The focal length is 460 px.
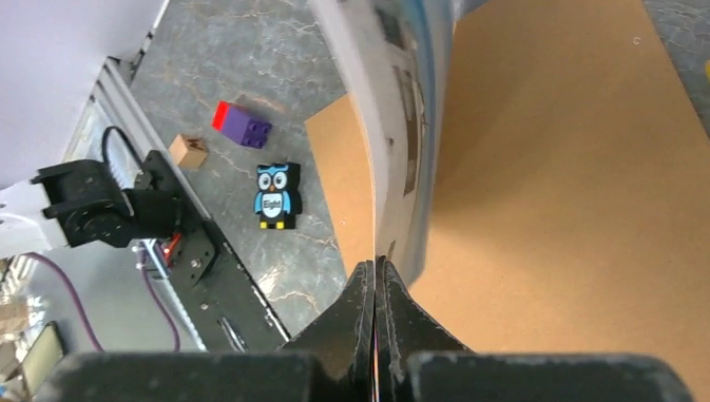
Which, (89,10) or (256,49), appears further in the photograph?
(89,10)

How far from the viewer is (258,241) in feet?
1.706

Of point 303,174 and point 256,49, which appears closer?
point 303,174

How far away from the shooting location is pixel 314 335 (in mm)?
86

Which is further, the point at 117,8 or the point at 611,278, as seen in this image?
the point at 117,8

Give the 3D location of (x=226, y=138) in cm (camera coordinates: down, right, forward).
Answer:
(-7.4, -15.4, 56.2)

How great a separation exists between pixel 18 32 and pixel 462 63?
2.036ft

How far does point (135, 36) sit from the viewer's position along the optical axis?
2.357 ft

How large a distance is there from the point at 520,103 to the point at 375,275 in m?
0.272

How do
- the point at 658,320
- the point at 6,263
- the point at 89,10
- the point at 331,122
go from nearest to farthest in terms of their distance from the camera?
1. the point at 658,320
2. the point at 331,122
3. the point at 89,10
4. the point at 6,263

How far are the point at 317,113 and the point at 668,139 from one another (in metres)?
0.312

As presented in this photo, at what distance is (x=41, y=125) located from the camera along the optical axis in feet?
2.489

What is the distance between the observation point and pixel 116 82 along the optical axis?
0.725m

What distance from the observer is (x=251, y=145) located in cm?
51.0

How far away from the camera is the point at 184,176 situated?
0.612m

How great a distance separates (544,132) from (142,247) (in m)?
0.557

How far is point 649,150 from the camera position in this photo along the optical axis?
293 millimetres

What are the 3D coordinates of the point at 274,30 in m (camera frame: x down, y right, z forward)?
(-0.190, -0.088, 0.521)

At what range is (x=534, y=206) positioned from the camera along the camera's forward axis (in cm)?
33.6

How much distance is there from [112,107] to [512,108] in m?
0.629

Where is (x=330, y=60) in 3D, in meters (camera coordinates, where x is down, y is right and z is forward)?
(-0.142, -0.024, 0.470)

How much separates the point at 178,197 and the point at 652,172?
1.710 feet

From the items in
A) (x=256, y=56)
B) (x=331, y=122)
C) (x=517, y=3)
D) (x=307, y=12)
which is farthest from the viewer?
(x=256, y=56)
